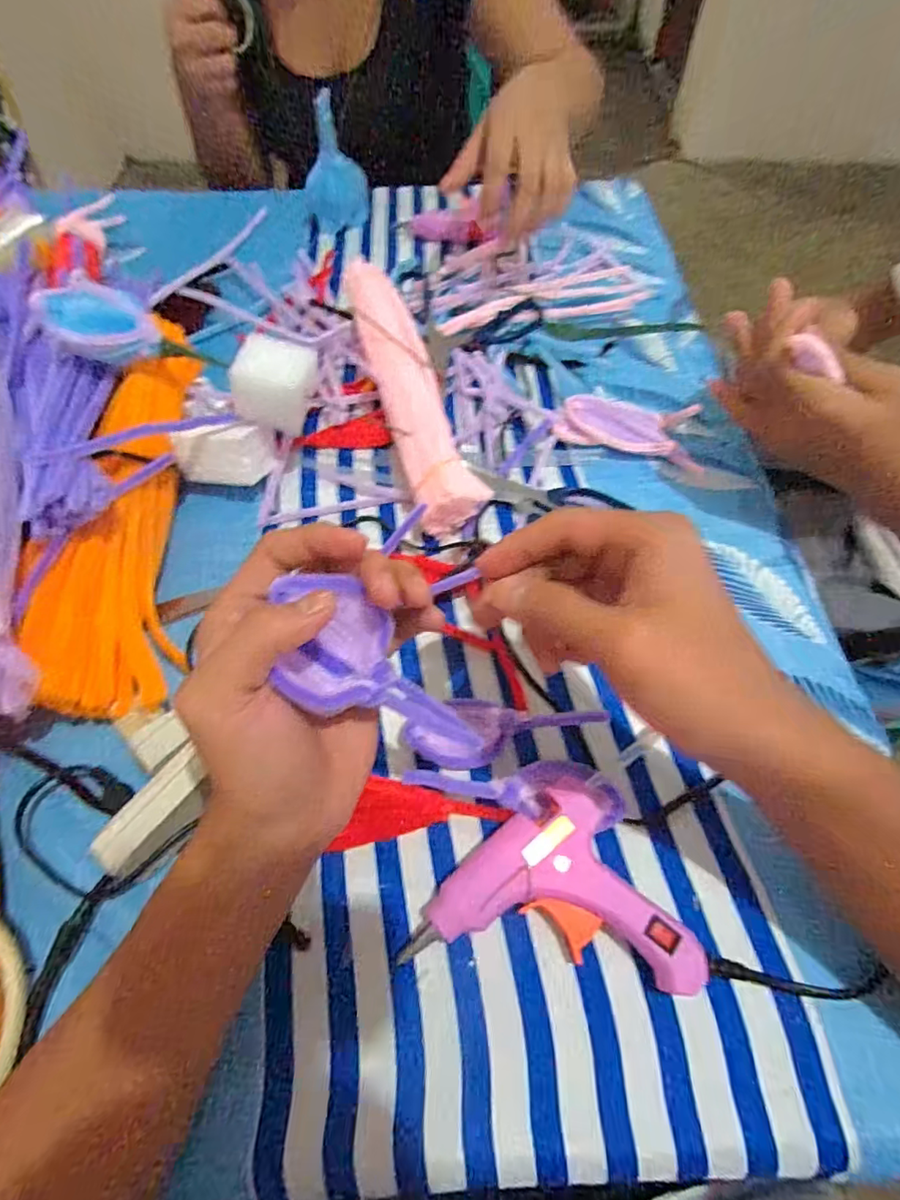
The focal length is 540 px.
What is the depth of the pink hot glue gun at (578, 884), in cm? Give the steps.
Edge pixels: (402, 954), (706, 954)
Actual span ≈ 15.7 cm
Apparent span = 706 - 402 = 304 px
Depth = focal length × actual span / apparent span = 540 × 15.7 / 304 = 27.9 cm
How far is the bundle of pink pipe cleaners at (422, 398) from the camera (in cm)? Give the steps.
Edge pixels: (358, 258), (458, 530)
Actual span ≈ 24.5 cm
Apparent span = √((458 - 358)² + (530 - 258)²) = 290 px
Depth = focal length × actual span / apparent span = 540 × 24.5 / 290 = 45.6 cm
